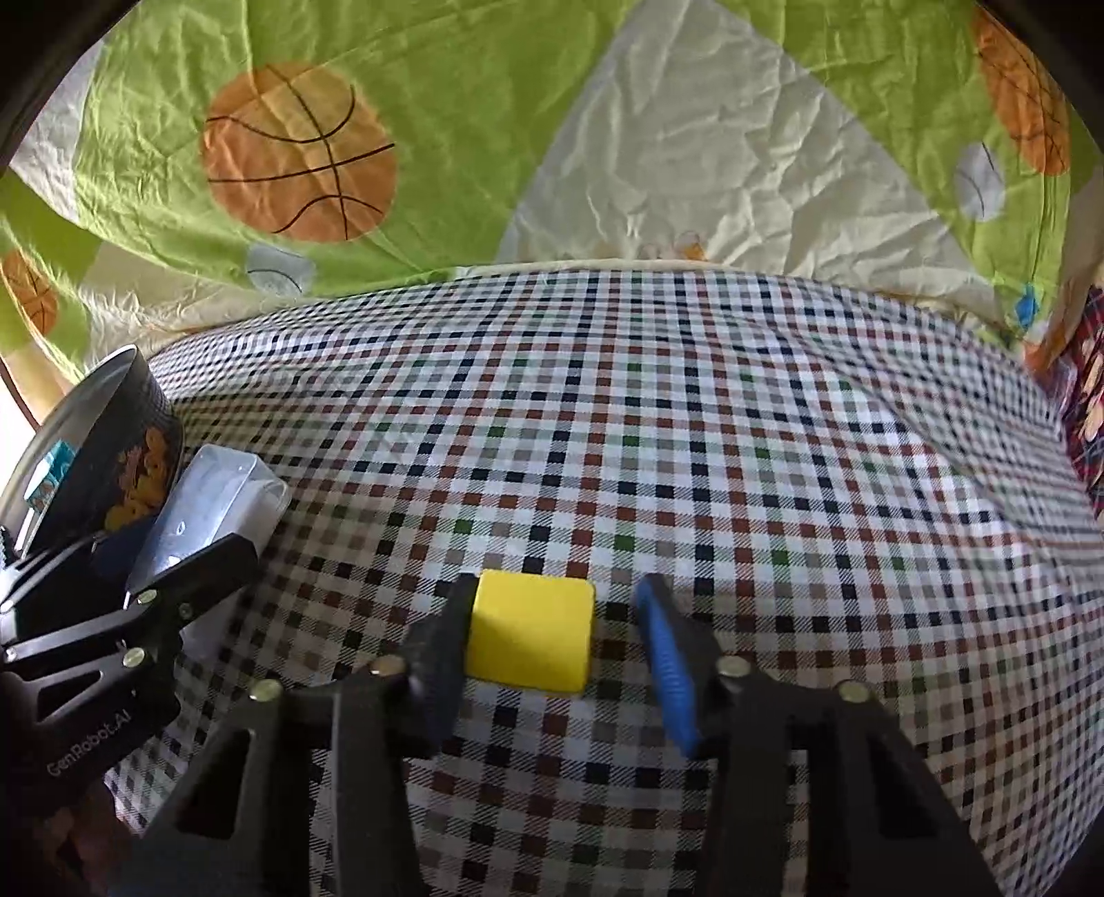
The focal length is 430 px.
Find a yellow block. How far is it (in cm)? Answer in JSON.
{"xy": [530, 624], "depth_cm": 9.8}
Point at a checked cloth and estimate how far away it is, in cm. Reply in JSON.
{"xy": [856, 490], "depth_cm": 14.5}
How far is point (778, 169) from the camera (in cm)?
18.4
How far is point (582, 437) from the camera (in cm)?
17.3
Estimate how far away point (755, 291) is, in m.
0.232
